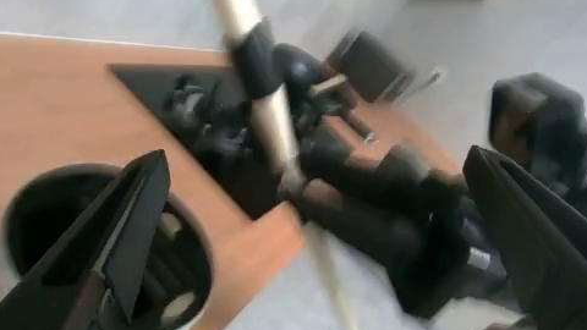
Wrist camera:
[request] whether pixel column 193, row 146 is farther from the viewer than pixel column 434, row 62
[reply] No
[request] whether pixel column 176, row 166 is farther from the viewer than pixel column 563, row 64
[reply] No
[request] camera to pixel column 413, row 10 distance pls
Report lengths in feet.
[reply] 6.5
